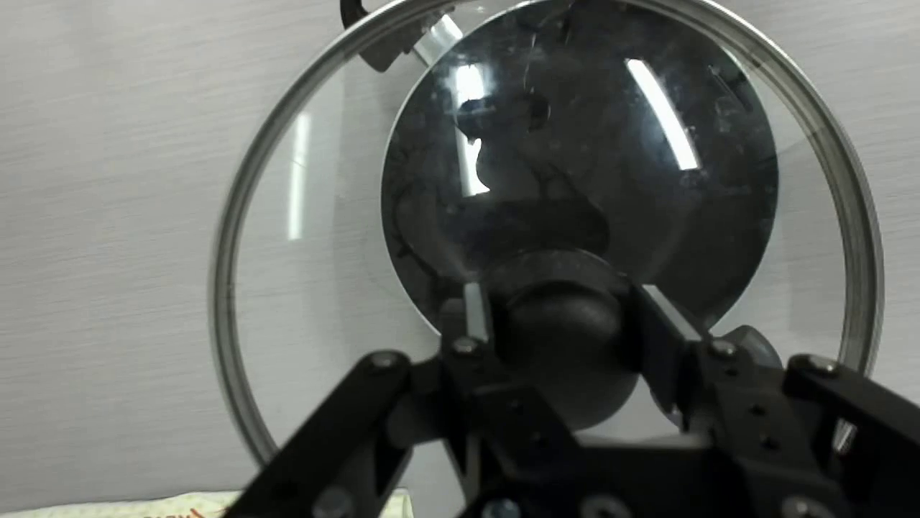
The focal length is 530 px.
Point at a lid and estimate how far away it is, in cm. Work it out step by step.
Pixel: (608, 128)
Edge pixels: (216, 249), (854, 154)
Apparent size = sqrt((854 - 216)^2 + (249 - 154)^2) = 645 px
Actual size: about 24.6 cm
Depth = focal length * actual size / apparent size = 530 * 24.6 / 645 = 20.2 cm
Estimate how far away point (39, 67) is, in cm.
44.0
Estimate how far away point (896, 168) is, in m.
0.41
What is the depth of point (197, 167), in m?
0.45
